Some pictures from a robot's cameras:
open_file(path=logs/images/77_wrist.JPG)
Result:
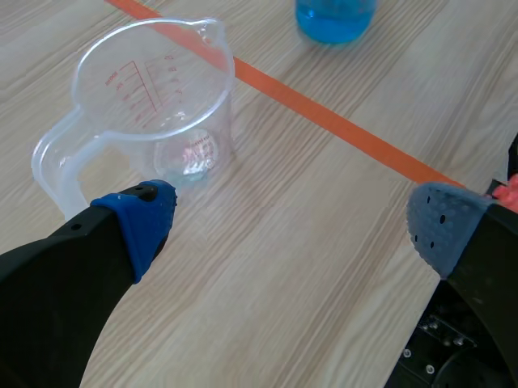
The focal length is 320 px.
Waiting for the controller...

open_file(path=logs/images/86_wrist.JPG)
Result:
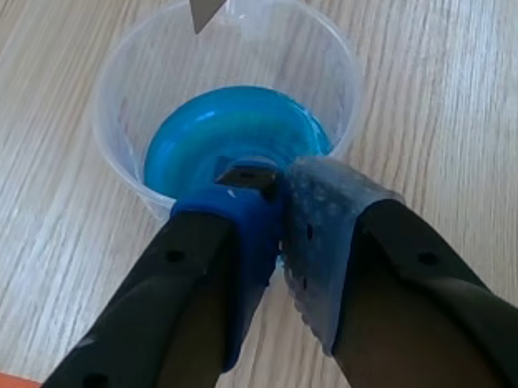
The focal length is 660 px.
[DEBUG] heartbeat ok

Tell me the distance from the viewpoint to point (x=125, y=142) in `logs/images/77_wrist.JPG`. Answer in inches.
About 6.4in

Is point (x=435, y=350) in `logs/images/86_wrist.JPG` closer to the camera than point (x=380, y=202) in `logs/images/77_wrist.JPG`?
Yes

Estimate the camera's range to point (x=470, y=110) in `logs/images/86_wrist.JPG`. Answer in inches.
About 12.5in

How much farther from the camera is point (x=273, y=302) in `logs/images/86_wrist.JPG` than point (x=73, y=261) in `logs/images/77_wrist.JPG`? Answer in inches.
8.1in

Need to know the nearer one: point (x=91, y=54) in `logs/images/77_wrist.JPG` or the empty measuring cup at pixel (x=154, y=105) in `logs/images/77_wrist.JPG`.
Point (x=91, y=54) in `logs/images/77_wrist.JPG`

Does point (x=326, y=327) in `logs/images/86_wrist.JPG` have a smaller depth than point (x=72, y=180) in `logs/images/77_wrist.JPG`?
Yes

